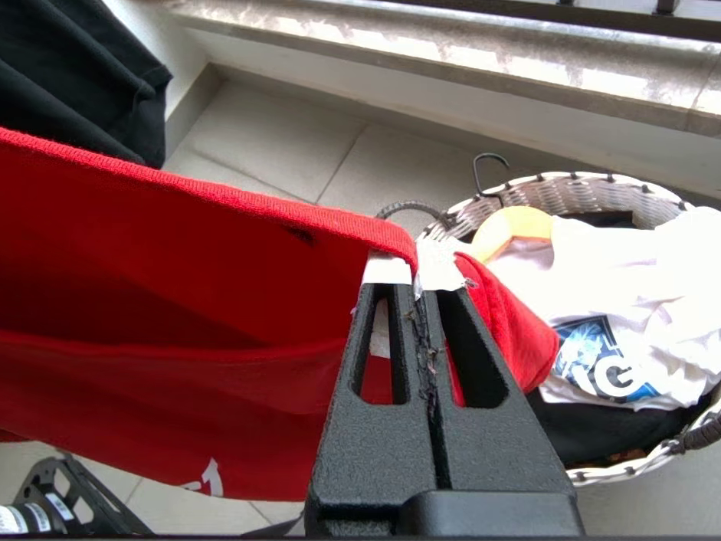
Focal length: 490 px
camera range to the laundry basket at 565,190: 60.1 cm
spatial distance the laundry basket at 565,190 to the point at 109,83: 57.2 cm
lens-to-point at 309,156 distance: 126.5 cm
further back: the point at 253,132 or the point at 558,273: the point at 253,132
depth of the point at 622,381: 48.6 cm
depth to the point at 130,77: 62.4 cm
